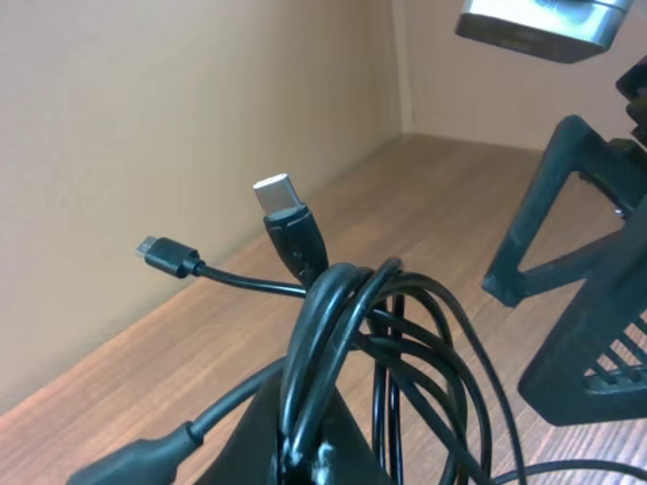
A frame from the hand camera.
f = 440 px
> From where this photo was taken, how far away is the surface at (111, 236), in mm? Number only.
591
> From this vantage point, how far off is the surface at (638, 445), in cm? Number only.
38.2
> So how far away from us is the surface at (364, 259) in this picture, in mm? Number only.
660
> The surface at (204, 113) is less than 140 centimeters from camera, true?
yes
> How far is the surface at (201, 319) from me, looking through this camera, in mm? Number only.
618
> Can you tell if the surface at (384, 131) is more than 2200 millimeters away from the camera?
no
